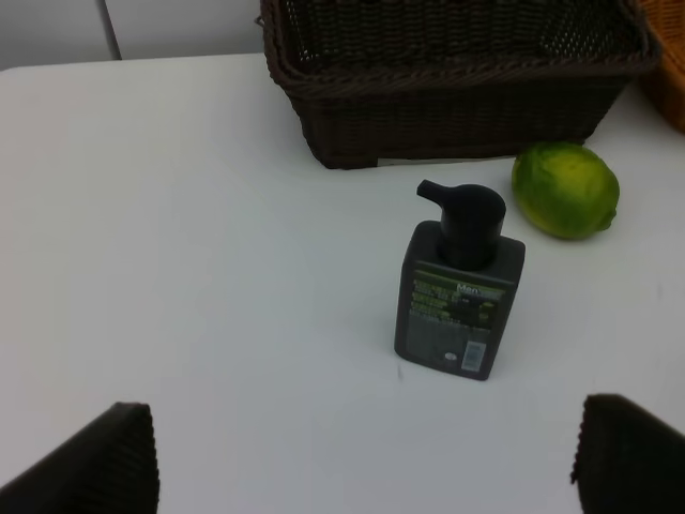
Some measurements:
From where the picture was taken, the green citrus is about 0.460 m away.
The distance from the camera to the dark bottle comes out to 0.347 m.
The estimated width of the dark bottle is 0.061 m.
